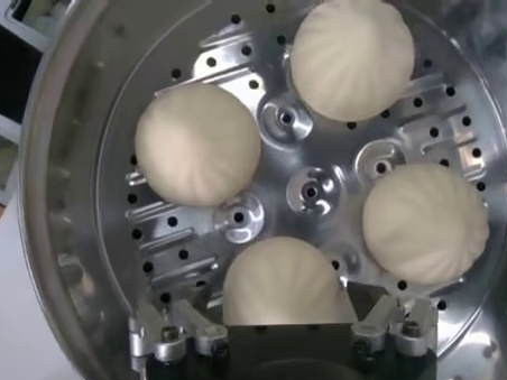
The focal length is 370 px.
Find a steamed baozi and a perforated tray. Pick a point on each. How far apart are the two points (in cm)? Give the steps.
Steamed baozi: pixel (283, 286), depth: about 23.1 cm
Perforated tray: pixel (313, 185), depth: about 25.0 cm
Offset in the image plane: about 6.8 cm
Depth offset = 25.0 - 23.1 = 1.9 cm
Total distance = sqrt(offset in the image plane^2 + depth offset^2) = sqrt(6.8^2 + 1.9^2) = 7.1 cm
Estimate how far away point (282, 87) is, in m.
0.250
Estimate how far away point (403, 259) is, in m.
0.219
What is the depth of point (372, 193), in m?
0.230
